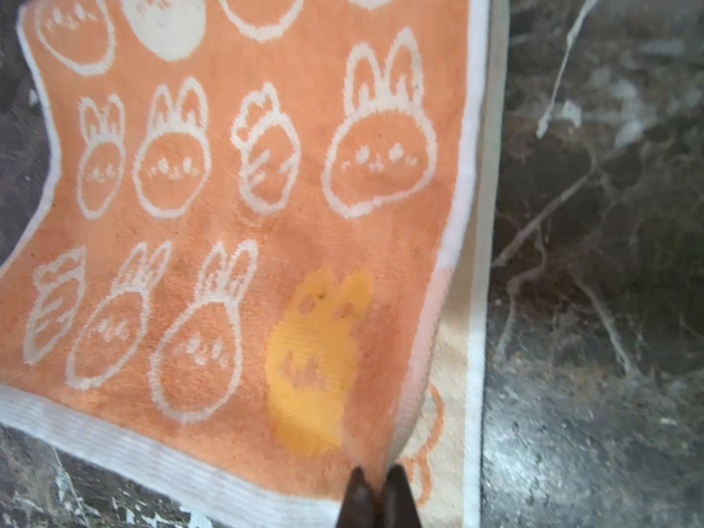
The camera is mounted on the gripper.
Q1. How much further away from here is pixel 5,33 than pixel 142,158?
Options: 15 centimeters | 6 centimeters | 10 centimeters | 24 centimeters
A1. 6 centimeters

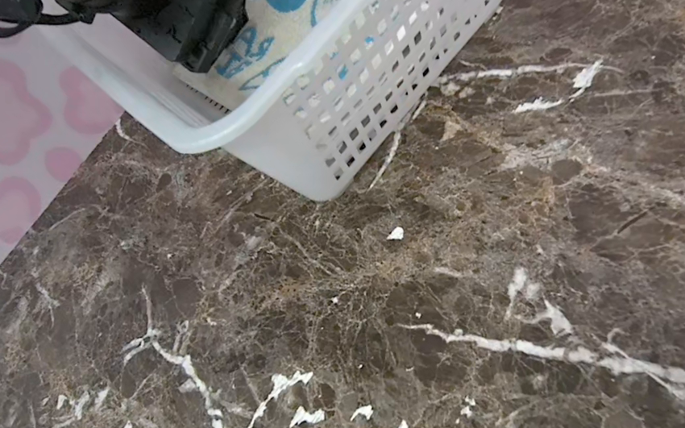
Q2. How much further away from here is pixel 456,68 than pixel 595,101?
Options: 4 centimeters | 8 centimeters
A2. 8 centimeters

